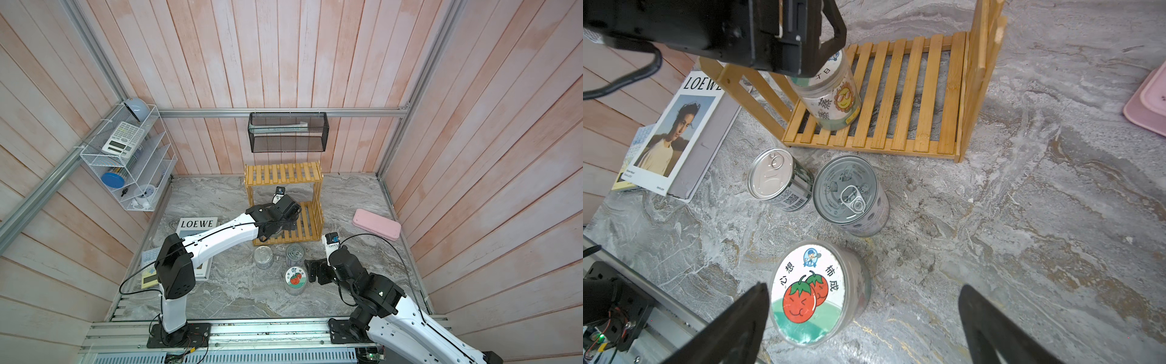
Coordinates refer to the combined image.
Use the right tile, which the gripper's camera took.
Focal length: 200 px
fingertips to the barcode-label tin at (779, 180) ... 9 in
the dotted-label tin at (849, 195) L/R of the gripper ... Left
the dotted-label tin at (849, 195) along-axis offset from the jaw tips ... 5 in
